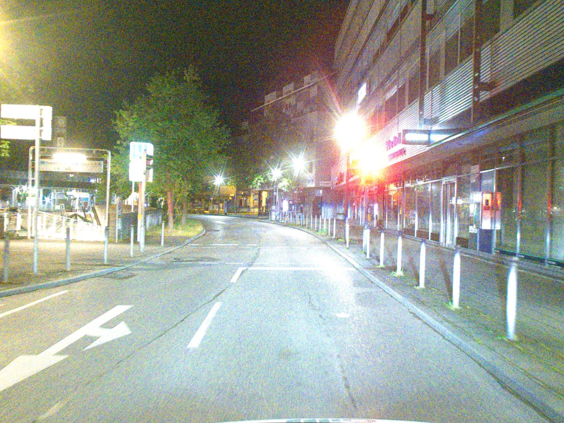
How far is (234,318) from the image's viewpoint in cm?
797

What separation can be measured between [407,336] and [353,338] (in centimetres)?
69

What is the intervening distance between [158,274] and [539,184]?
10189 mm

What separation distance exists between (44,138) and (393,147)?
15.5m

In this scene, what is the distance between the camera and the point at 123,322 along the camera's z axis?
771cm

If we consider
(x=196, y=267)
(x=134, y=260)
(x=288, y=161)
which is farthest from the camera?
(x=288, y=161)

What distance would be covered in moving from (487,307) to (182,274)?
23.1 feet

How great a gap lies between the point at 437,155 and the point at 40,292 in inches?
600

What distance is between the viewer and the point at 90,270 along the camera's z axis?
12565 mm

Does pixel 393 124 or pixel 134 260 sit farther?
pixel 393 124

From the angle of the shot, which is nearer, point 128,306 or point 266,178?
point 128,306

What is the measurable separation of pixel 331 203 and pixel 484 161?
1704 inches

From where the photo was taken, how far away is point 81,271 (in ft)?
40.9

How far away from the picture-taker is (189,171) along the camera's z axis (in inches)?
1404

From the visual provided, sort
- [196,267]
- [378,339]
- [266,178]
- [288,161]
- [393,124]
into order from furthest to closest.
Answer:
[288,161] > [266,178] > [393,124] > [196,267] > [378,339]

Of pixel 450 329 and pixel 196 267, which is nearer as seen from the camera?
pixel 450 329

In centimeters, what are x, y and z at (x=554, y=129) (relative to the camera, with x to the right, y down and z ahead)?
(641, -184, 1318)

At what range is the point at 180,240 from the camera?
2402cm

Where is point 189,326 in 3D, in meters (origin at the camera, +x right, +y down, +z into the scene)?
(-1.20, 1.43, 7.44)

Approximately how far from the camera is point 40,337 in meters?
6.80

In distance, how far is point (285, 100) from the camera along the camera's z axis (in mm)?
71193

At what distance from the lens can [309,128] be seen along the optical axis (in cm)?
6220

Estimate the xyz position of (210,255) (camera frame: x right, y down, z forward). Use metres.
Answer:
(-2.28, 1.32, 18.26)
